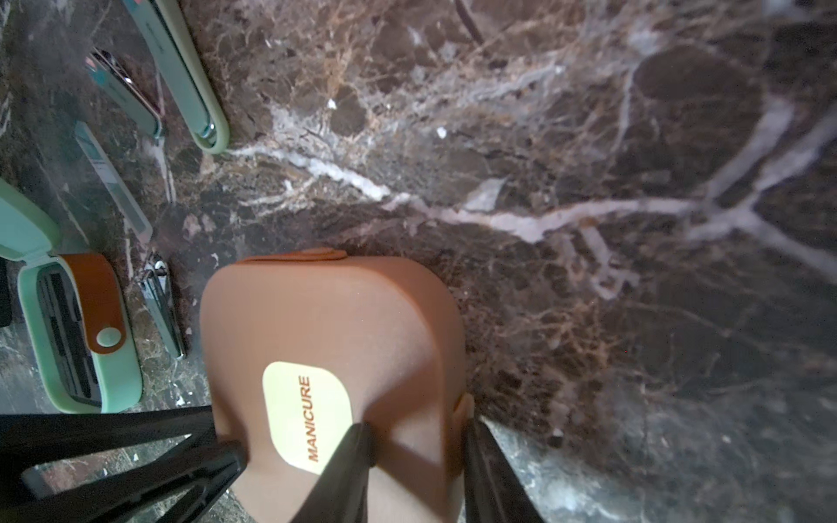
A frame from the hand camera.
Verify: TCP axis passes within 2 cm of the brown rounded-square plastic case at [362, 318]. no
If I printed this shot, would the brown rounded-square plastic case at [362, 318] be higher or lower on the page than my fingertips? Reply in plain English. In the shot, the brown rounded-square plastic case at [362, 318] appears higher than the fingertips.
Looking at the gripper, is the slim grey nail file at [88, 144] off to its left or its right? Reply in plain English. With respect to the fingers, the slim grey nail file at [88, 144] is located on the left.
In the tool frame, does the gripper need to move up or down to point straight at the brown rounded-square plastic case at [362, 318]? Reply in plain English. To aim directly at the brown rounded-square plastic case at [362, 318], the end effector must shift, in its own frame, up.
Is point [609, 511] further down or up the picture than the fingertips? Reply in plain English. In the picture, point [609, 511] appears further down.
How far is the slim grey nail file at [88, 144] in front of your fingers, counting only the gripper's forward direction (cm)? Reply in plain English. Along the tool axis, the slim grey nail file at [88, 144] sits beyond the tool tip by 13.8 cm.
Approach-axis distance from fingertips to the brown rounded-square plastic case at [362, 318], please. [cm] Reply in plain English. Only counting the approach direction, the brown rounded-square plastic case at [362, 318] is forward of the fingertip plane by 0.9 cm.
